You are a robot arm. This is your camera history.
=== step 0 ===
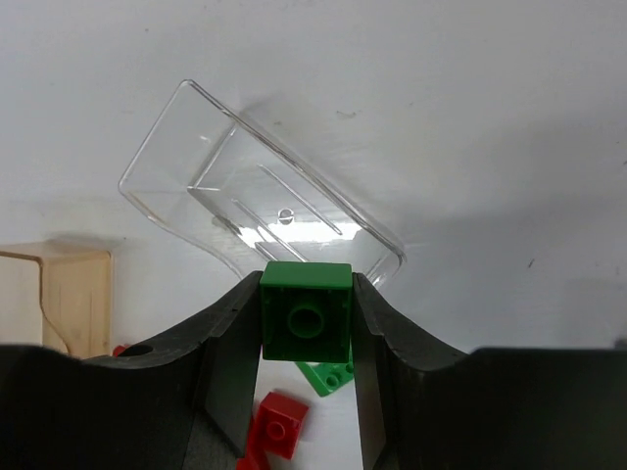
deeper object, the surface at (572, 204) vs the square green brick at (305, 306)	The surface at (572, 204).
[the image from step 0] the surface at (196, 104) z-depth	282 mm.
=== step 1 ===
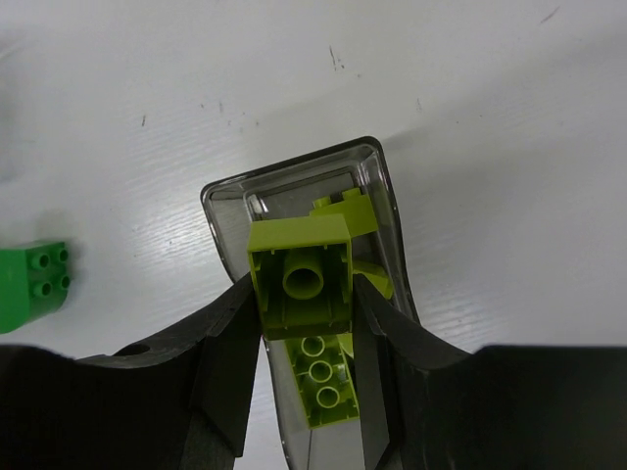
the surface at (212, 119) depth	223 mm.
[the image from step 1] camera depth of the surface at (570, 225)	227 mm.
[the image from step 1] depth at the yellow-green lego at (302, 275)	135 mm.
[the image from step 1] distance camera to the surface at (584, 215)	226 mm.
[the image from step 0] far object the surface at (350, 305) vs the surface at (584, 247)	The surface at (584, 247).
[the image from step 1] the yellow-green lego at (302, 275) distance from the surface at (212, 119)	133 mm.
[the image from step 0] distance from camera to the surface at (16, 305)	272 mm.
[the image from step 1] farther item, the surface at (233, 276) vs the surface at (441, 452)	The surface at (233, 276).
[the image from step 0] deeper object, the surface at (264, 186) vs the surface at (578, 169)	The surface at (264, 186).
